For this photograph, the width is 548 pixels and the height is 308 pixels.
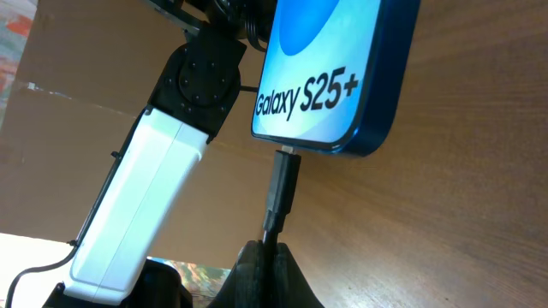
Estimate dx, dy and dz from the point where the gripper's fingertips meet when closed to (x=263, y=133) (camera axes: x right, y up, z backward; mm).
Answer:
(-3, 42, -1)

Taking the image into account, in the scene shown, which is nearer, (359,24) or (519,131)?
(359,24)

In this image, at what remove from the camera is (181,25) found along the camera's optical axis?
211 mm

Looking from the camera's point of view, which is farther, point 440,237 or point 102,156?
point 102,156

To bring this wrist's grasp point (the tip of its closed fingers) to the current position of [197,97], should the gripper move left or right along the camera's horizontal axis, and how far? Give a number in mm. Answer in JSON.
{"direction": "left", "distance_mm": 57}

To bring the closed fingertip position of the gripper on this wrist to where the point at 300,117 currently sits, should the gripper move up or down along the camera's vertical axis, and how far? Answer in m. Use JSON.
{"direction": "up", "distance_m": 0.044}

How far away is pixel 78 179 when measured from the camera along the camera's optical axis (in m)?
0.697

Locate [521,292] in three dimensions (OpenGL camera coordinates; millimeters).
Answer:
(250, -139, -276)

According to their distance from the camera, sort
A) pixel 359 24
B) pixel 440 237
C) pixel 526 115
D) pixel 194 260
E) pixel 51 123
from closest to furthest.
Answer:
pixel 359 24 → pixel 526 115 → pixel 440 237 → pixel 51 123 → pixel 194 260

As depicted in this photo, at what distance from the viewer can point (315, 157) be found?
0.728m

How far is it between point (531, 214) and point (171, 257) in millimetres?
845

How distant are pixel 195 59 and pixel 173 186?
0.106m

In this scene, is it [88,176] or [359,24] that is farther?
[88,176]

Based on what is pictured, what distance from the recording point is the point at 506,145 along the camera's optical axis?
0.323 metres

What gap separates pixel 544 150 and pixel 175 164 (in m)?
0.372

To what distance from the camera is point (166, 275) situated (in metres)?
0.323

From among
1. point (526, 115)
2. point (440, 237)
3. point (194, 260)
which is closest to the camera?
point (526, 115)

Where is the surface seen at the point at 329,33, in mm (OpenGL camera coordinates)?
(13, 28, -65)

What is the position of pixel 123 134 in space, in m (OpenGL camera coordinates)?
(-0.383, 0.048, -0.717)

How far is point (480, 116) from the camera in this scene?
0.360 m

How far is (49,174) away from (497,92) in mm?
900

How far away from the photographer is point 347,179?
0.581 m

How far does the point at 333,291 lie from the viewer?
0.527 m

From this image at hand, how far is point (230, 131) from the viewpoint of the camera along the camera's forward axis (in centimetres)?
86.9

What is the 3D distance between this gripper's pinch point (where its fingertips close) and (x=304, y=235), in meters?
0.607

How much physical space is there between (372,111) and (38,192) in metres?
0.861

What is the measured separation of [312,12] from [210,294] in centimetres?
263.2
